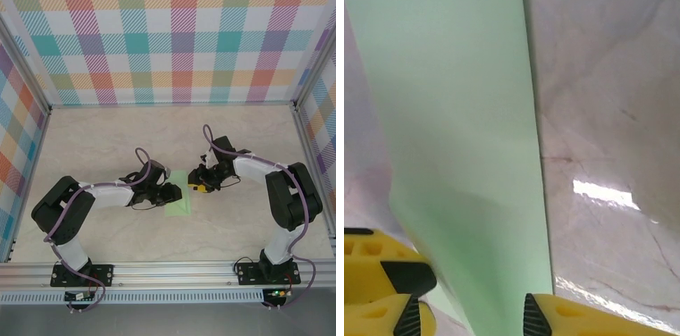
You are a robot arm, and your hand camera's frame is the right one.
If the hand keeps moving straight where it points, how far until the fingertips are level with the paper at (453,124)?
0.066 metres.
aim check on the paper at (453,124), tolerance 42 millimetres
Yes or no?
Yes.
